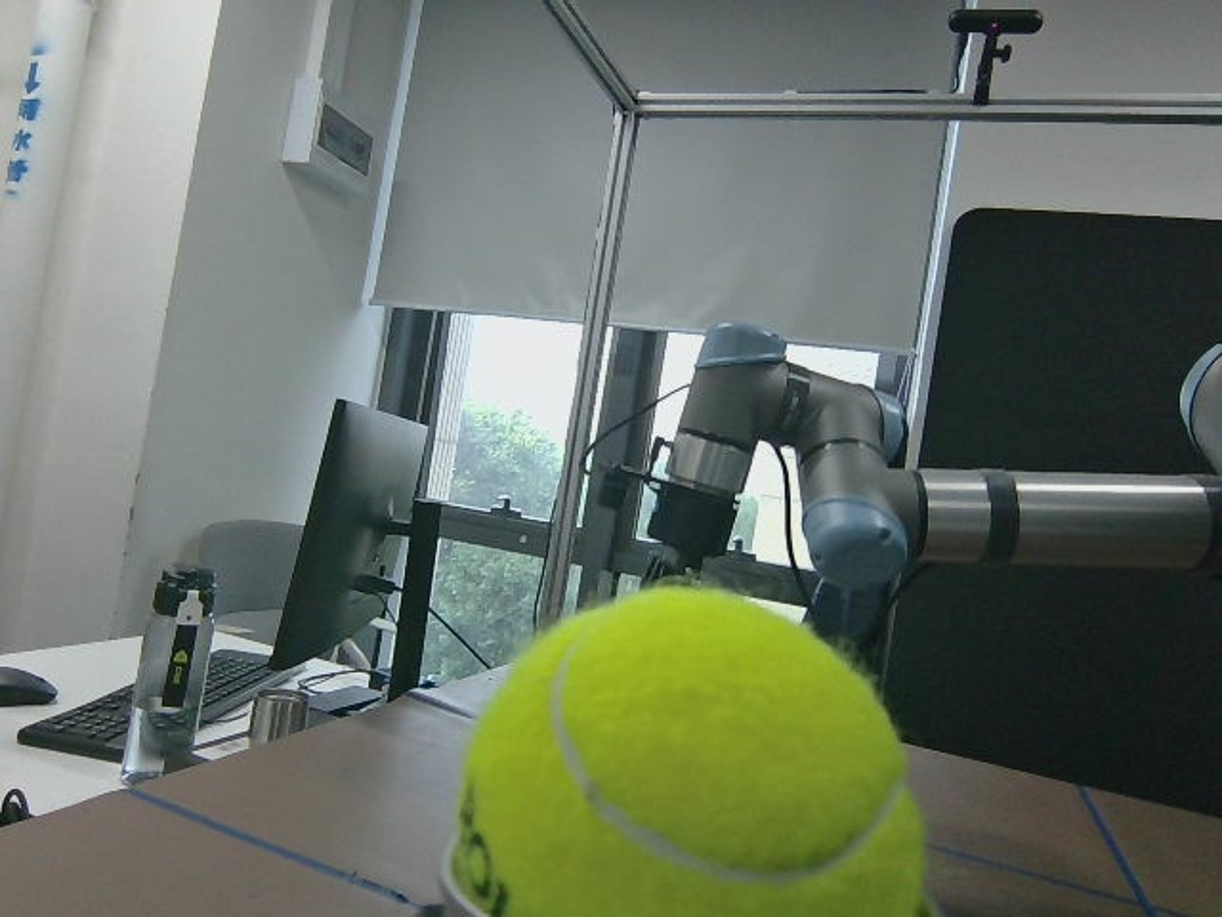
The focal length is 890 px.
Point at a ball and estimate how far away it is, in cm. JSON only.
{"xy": [680, 755], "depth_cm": 14.6}
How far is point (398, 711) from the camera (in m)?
1.022
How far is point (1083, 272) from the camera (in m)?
2.156
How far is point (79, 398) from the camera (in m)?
2.244
